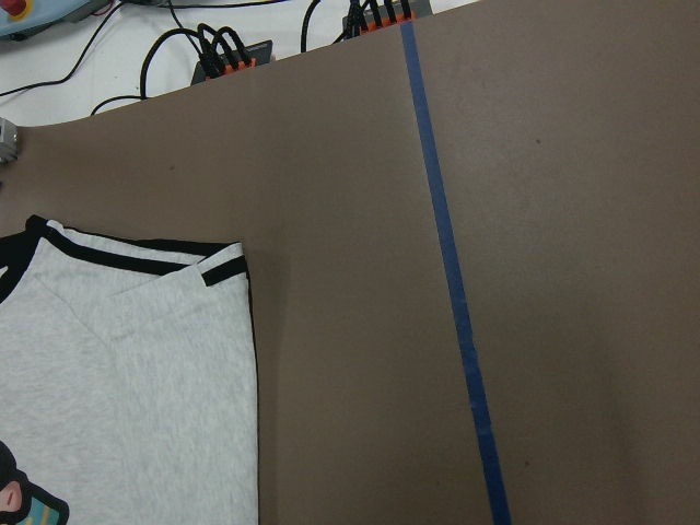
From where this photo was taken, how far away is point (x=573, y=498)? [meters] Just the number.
0.291

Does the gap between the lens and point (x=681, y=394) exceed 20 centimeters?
Yes.

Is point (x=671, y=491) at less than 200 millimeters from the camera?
No.

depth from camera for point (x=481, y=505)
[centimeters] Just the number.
30.2

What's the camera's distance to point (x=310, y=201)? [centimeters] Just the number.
39.2

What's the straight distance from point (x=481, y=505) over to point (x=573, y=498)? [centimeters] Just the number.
5.2

